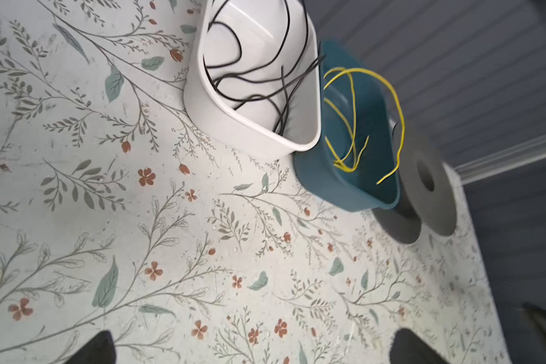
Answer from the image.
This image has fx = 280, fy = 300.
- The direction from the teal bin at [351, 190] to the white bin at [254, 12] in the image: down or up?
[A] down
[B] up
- [B]
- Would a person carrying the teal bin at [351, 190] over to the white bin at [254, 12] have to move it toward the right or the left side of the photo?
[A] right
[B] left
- [B]
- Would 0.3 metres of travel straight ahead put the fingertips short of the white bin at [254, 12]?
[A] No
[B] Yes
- [B]
